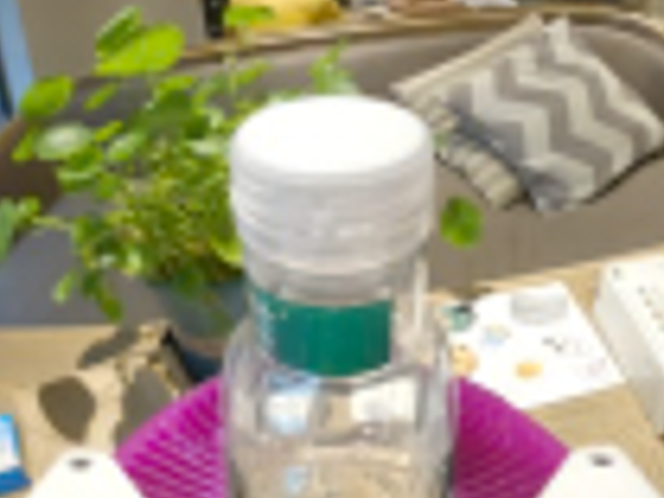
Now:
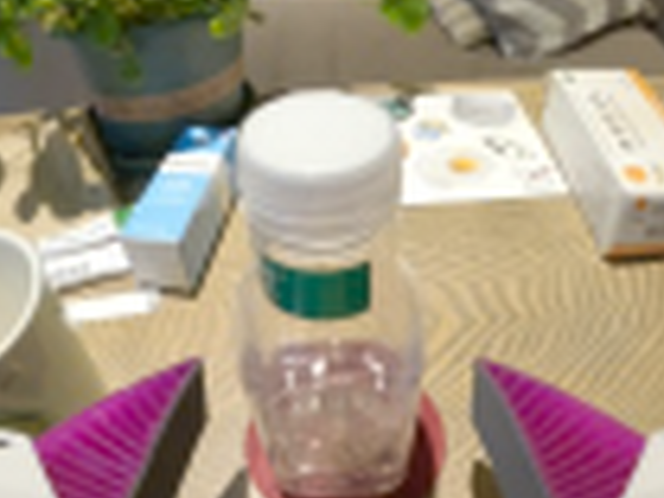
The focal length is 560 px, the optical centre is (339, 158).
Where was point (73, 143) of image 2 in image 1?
[161, 375]
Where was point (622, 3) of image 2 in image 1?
[645, 138]
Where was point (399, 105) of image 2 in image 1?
[461, 311]
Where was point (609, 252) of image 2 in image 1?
out of view
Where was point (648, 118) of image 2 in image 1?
out of view
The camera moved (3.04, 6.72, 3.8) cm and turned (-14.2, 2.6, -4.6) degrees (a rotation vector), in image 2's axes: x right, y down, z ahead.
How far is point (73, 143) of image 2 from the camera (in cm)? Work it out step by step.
In image 1: (161, 375)
Lens distortion: too large to triangulate
Depth ≈ 38.2 cm
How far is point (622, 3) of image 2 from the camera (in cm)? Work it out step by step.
In image 1: (645, 138)
Lens distortion: too large to triangulate
Depth ≈ 106.4 cm
